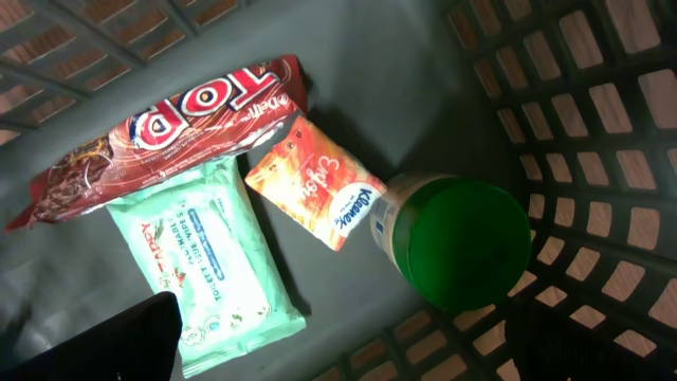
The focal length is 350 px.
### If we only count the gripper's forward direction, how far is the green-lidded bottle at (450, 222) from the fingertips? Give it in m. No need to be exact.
0.07 m

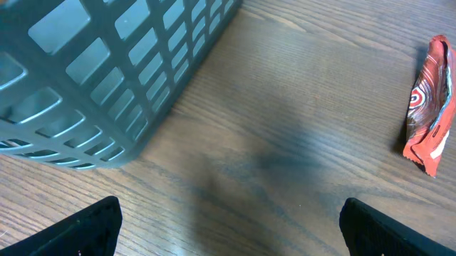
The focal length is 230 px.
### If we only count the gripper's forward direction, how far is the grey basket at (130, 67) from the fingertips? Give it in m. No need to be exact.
0.07 m

